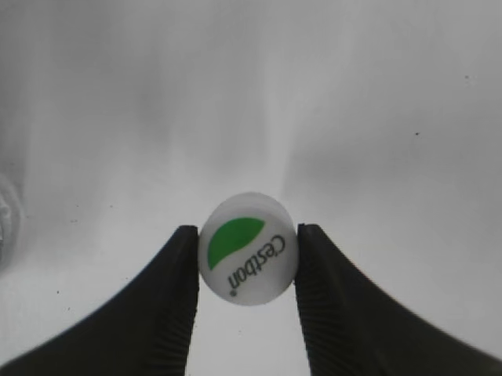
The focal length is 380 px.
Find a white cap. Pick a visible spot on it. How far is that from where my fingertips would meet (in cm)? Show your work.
Where the fingertips would meet: at (249, 254), depth ~ 12.1 cm
White cap: at (247, 247), depth ~ 10.7 cm
Forward = object depth - fingertip depth = 10.7 - 12.1 = -1.4 cm
Right of the fingertips ~ 0.0 cm
Down from the fingertips ~ -0.5 cm
Total distance = sqrt(forward**2 + right**2 + down**2) = sqrt((-1.4)**2 + 0.0**2 + (-0.5)**2) = 1.5 cm
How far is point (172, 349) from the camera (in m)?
0.085
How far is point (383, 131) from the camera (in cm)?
14.7
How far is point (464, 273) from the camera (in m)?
0.152
